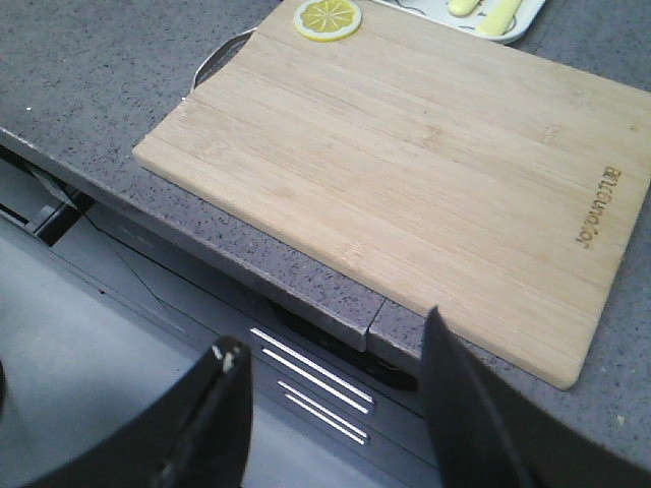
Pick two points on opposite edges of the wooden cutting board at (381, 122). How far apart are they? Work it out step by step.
Real size ≈ 32.1 cm
Edges: (242, 49), (624, 251)
Size in the image = √((624 - 242)² + (251 - 49)²) = 432 px
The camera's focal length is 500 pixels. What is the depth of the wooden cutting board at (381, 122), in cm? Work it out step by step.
Distance = focal length · real size / size in the image = 500 · 32.1 / 432 = 37.2 cm
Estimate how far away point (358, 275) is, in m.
0.32
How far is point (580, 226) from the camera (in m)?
0.32
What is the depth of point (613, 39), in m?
0.43
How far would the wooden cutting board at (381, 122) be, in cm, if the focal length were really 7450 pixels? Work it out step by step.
Distance = focal length · real size / size in the image = 7450 · 32.1 / 432 = 553.6 cm
